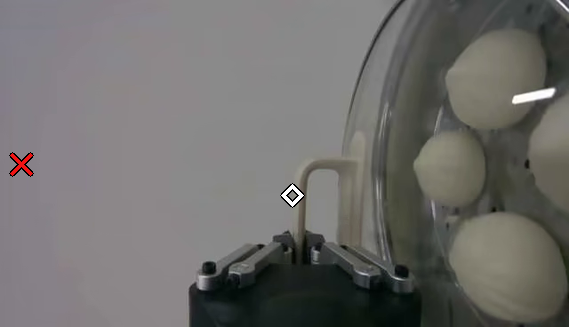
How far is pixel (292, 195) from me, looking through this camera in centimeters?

54.1 cm.

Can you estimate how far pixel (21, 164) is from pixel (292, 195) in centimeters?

51.2 cm.

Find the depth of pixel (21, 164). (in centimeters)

54.7 cm.

